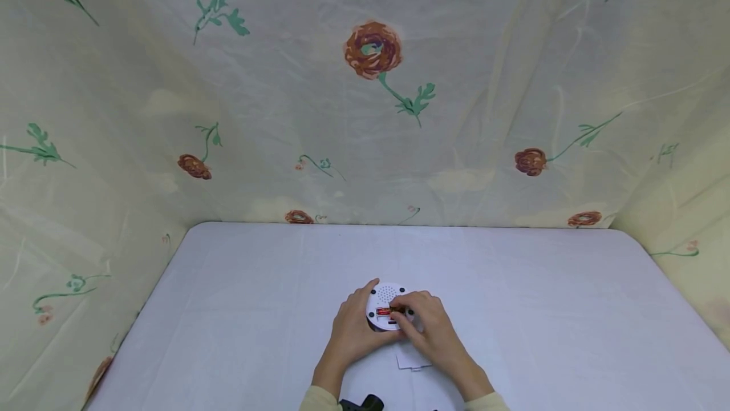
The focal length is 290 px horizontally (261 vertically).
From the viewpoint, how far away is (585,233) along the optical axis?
64.4cm

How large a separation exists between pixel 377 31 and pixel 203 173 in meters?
0.422

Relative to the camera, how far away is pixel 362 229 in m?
0.677

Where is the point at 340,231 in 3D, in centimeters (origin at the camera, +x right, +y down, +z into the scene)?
(-2.3, 6.4, 67.3)

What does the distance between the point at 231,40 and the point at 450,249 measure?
1.826 feet

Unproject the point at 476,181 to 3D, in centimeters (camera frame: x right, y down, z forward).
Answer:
(24.1, -5.5, 55.7)

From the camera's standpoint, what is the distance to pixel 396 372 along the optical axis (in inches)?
17.94

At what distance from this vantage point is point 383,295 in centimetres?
50.9

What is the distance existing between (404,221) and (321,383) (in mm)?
384

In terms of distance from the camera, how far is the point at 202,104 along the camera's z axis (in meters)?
0.447

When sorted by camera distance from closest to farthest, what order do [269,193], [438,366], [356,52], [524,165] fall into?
[356,52] < [438,366] < [524,165] < [269,193]

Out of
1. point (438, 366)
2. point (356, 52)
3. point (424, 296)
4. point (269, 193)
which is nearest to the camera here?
point (356, 52)

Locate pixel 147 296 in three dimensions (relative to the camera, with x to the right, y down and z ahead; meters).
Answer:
(-0.383, 0.187, 0.551)

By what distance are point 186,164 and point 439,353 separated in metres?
0.556

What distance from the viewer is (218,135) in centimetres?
50.4

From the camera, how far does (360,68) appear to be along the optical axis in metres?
0.384

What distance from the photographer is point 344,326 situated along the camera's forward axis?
18.41 inches

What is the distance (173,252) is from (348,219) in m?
0.387

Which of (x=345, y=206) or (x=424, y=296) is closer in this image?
(x=424, y=296)

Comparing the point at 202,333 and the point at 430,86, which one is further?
the point at 202,333

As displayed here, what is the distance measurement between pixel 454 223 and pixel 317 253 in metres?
0.318

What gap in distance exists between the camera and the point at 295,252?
0.634m

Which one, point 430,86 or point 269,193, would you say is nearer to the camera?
point 430,86
